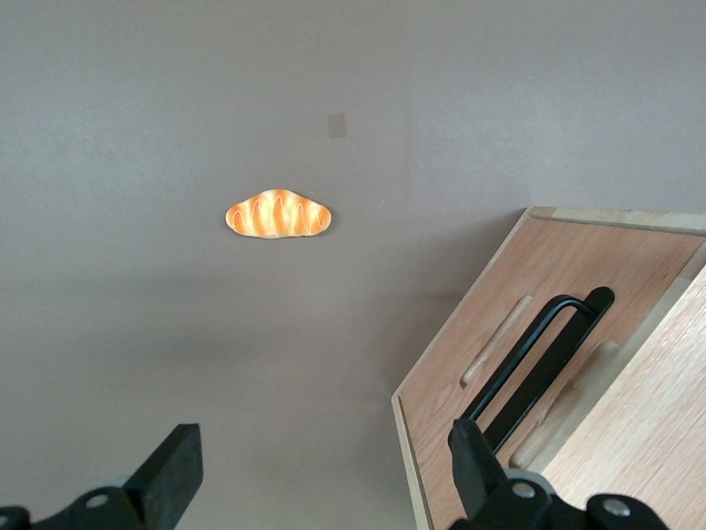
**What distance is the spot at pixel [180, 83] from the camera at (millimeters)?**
537

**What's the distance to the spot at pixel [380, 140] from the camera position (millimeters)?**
559

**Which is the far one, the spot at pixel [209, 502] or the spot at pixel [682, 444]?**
spot at pixel [209, 502]

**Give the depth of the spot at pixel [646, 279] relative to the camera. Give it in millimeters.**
313

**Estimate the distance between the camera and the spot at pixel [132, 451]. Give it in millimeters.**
625

